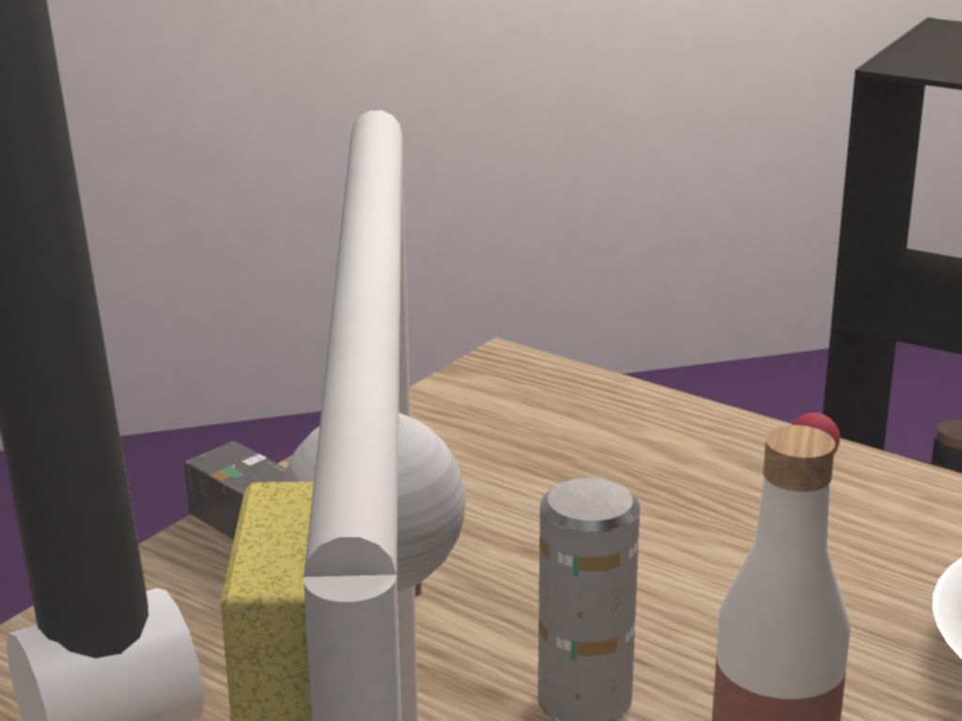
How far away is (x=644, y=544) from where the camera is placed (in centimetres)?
107.4

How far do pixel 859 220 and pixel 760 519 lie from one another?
132.4cm

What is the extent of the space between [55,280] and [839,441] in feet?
2.11

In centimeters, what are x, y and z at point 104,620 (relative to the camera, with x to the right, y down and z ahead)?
(-17.1, 11.8, 74.1)

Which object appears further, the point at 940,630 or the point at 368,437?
the point at 940,630

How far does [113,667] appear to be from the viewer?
74.5 cm

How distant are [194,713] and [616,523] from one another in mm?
233

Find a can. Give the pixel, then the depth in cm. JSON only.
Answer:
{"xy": [587, 600], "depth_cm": 85.7}

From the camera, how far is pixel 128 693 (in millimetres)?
746

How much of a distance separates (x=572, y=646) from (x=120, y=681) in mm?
249

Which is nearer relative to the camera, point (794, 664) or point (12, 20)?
point (12, 20)

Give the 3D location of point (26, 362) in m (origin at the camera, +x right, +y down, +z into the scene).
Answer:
(-0.196, 0.001, 0.703)

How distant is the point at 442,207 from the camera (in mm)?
3087

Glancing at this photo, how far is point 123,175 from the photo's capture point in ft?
9.52

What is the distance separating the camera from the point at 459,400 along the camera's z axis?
1.27 m

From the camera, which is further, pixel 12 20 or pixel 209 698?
pixel 209 698

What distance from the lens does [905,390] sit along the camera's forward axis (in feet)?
10.72

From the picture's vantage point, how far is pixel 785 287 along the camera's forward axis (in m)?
3.36
